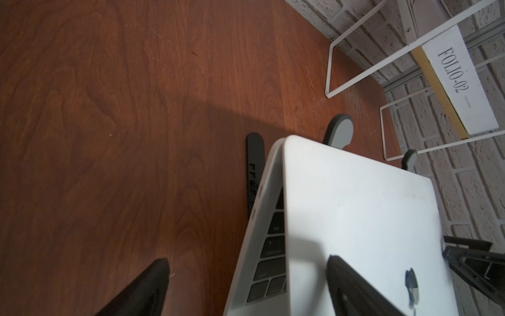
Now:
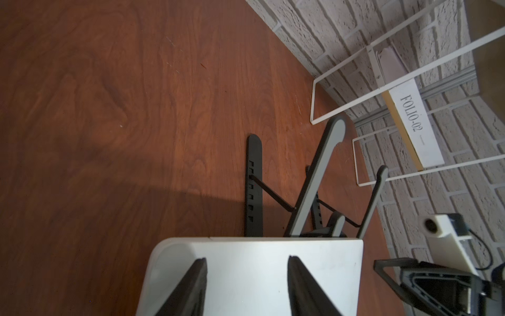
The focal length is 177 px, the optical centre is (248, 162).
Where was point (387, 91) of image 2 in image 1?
[420, 46]
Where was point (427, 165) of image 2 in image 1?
[474, 131]
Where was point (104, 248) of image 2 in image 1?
[106, 254]
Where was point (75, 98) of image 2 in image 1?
[62, 114]
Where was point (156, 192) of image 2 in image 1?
[152, 196]
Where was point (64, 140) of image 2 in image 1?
[57, 157]
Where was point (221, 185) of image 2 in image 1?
[221, 181]
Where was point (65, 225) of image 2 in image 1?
[68, 237]
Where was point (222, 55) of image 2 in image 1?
[216, 36]
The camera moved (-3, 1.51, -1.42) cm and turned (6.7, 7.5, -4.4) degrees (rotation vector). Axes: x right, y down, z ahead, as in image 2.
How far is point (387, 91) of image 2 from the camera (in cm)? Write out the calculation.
In image 1: (420, 46)
Lens distortion: small, but non-square pixels can throw off triangulation
Depth ≈ 36.4 cm
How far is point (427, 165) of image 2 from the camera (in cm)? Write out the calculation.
In image 1: (474, 131)
Lens distortion: small
With the camera's turn undone = (474, 131) rotated by (-6.7, -7.5, 4.4) degrees = (421, 169)
Parallax in x = 421 - 427 = -6 px, too small to triangulate
Depth ≈ 46.5 cm
